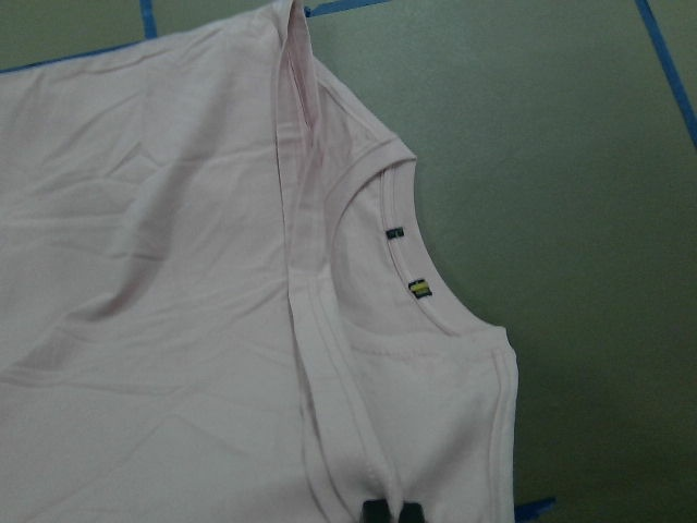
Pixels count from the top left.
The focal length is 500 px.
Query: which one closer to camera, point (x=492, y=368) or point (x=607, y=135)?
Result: point (x=492, y=368)
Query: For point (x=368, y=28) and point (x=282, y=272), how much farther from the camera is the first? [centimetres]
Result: 6.4
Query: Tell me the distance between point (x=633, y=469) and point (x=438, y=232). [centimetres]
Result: 20.0
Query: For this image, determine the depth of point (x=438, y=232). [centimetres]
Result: 36.4
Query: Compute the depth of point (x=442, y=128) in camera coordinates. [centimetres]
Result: 38.4
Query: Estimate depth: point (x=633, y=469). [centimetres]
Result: 32.6
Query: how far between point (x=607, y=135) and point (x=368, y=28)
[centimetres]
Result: 20.3
